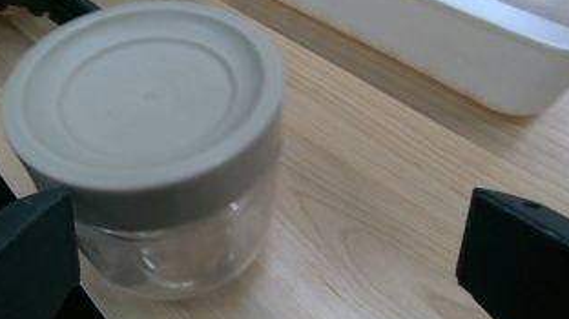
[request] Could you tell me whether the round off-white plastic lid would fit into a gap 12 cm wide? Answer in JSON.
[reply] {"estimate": true}
